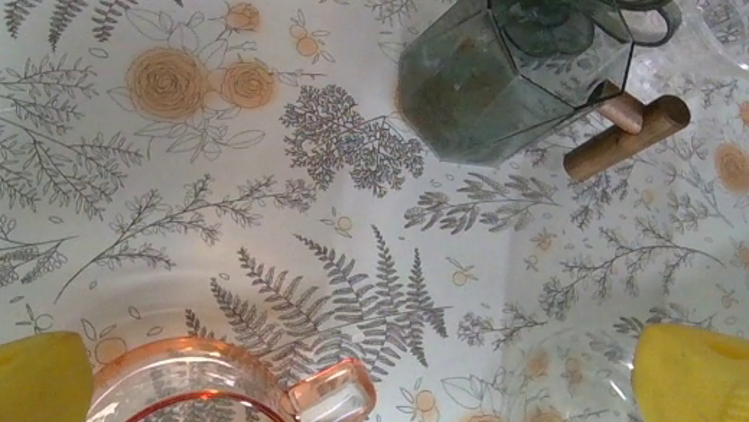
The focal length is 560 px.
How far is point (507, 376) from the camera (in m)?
0.308
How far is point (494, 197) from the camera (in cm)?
33.8
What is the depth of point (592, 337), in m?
0.335
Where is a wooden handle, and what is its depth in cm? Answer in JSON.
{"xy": [667, 114], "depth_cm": 27.5}
